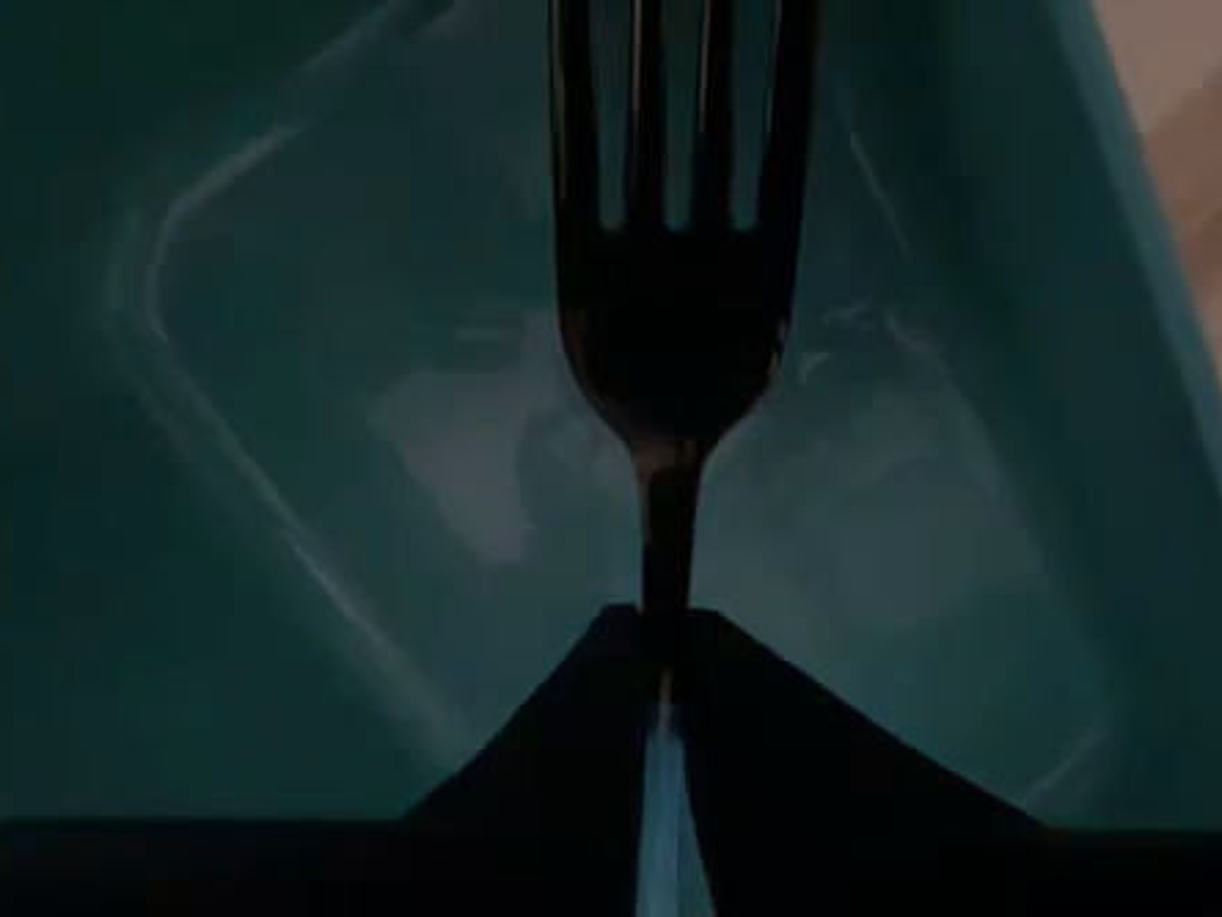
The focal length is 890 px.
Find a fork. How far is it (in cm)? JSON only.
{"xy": [675, 293], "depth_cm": 9.6}
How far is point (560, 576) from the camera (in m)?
0.156
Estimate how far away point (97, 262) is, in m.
0.137
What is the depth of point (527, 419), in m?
0.143
